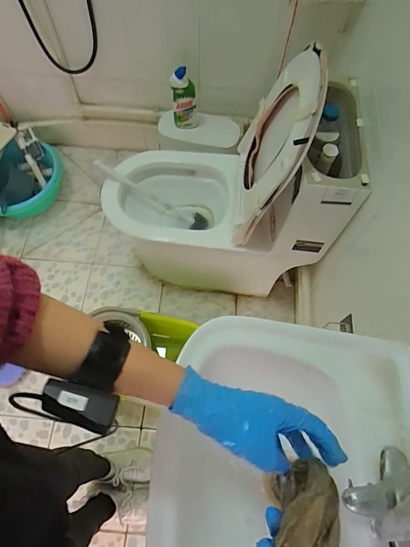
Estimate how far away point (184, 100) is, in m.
1.276
